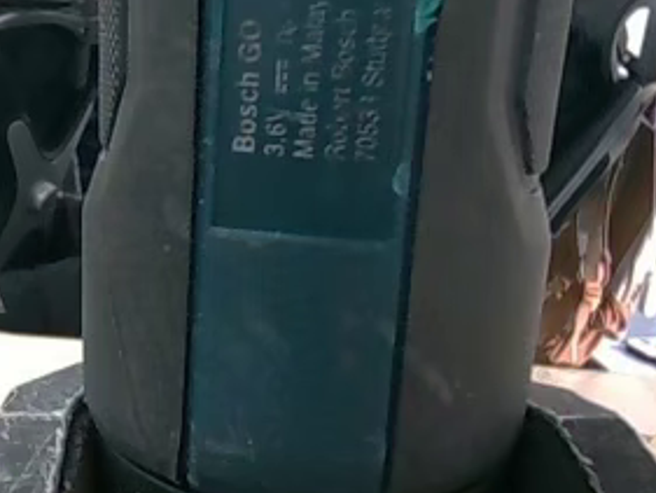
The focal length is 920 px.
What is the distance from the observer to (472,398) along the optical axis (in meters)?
0.070

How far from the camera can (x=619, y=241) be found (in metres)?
1.405

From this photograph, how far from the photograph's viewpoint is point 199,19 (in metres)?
0.061

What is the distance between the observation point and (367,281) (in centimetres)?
6.4

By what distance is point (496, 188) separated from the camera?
66 mm

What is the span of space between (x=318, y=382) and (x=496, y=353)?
14 millimetres

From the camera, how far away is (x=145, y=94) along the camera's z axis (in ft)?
0.208

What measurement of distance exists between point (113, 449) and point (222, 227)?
21 millimetres

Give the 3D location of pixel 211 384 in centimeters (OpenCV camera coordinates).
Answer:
(-0.8, 1.0, 6.5)

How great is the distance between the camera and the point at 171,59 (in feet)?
0.205

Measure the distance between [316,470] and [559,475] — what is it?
20 millimetres

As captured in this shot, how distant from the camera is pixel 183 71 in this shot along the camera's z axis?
6.2 cm

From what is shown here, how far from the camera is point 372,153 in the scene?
62 mm

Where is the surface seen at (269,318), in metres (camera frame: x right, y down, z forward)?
(-0.004, 0.005, 0.064)

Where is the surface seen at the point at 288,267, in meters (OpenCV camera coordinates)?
(-0.003, 0.001, 0.063)

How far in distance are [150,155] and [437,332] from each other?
0.078 feet

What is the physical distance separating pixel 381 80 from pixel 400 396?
2.2 cm

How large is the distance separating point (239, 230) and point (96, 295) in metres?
0.014
